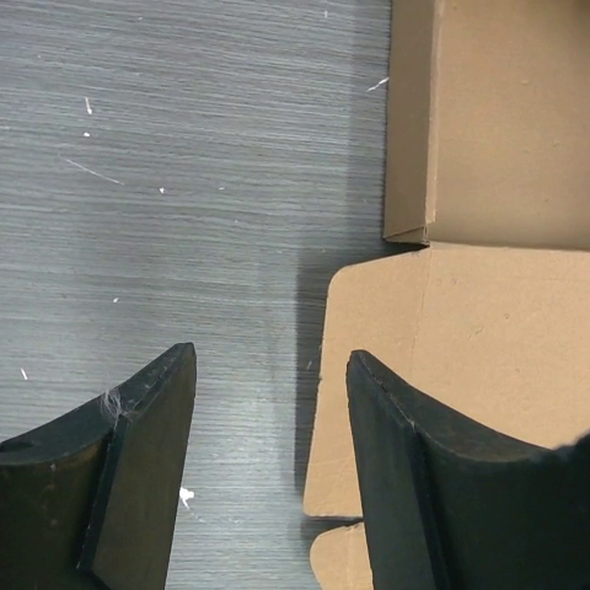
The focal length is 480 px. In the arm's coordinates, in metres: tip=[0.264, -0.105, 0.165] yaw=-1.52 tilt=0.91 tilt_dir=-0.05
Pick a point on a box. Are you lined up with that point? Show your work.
Box: pixel (527, 113)
Where the gripper would land if lowered vertically: (235, 330)
Gap right in the picture ≈ 0.195 m
Gap up in the picture ≈ 0.148 m
Picture right, in the arm's axes = (cos(yaw), sin(yaw)) = (cos(-1.52), sin(-1.52)) = (0.051, -0.999)
Picture up, in the arm's axes = (-sin(yaw), cos(yaw)) = (0.999, 0.051)
Move = gap right × picture right + gap up × picture up = 0.195 × (0.051, -0.999) + 0.148 × (0.999, 0.051) = (0.158, -0.187) m
Goal = tip + move = (0.264, -0.105) + (0.158, -0.187) = (0.422, -0.292) m
Distance to move = √(0.158² + (-0.187)²) = 0.245 m
Lined up (within 0.02 m)? 0.245 ≥ 0.02, so no
